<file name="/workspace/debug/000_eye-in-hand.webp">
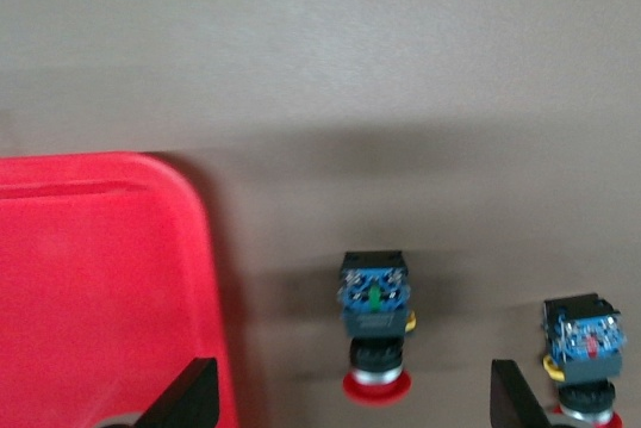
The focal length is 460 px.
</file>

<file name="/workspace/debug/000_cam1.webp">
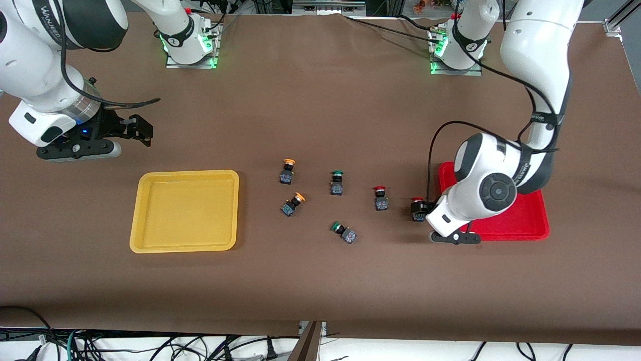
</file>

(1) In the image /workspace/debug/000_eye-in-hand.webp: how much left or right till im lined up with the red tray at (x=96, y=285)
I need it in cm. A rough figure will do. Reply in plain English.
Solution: The arm's lateral step to align the jaws with the red tray at (x=96, y=285) is 15 centimeters left.
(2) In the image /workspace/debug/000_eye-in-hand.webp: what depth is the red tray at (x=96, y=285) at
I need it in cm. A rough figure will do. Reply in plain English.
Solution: The camera is separated from the red tray at (x=96, y=285) by 25 centimeters.
